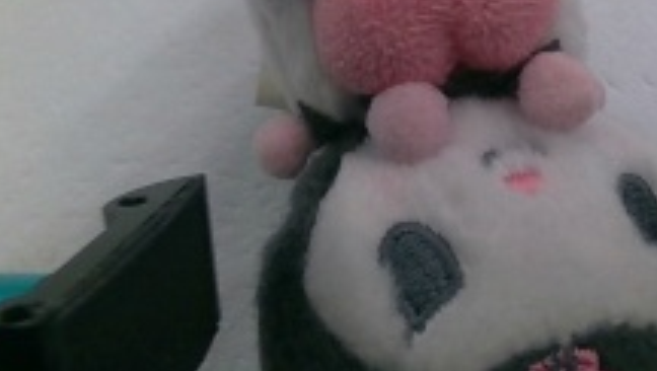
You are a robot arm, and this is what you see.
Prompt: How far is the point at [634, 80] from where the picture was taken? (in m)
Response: 0.121 metres.

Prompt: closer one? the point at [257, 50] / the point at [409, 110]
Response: The point at [409, 110].

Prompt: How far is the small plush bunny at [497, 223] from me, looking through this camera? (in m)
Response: 0.071 metres.

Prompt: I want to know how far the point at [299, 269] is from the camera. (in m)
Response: 0.078 metres.

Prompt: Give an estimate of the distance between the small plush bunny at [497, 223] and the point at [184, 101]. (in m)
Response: 0.081 metres.

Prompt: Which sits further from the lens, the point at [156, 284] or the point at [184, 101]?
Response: The point at [184, 101].

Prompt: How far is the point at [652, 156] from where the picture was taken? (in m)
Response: 0.076 metres.

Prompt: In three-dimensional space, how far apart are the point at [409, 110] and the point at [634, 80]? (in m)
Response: 0.069 metres.

